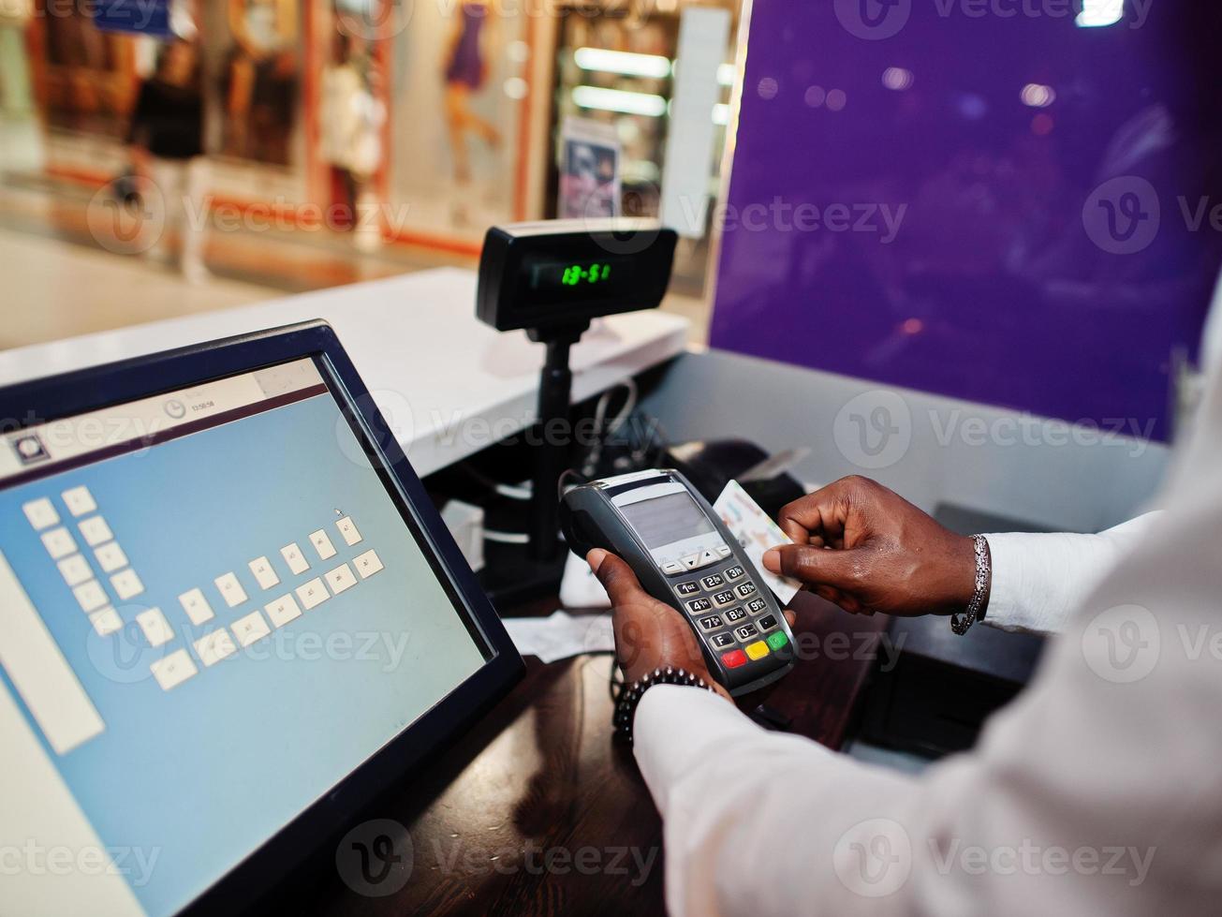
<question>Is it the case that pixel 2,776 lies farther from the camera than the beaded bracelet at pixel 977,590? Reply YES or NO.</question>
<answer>NO.</answer>
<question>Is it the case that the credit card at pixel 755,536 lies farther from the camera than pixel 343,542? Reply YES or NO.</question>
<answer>YES.</answer>
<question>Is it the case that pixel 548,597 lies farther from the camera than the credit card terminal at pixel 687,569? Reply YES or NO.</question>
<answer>YES.</answer>
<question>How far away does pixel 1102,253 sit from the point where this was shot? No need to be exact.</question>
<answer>~114 cm.</answer>
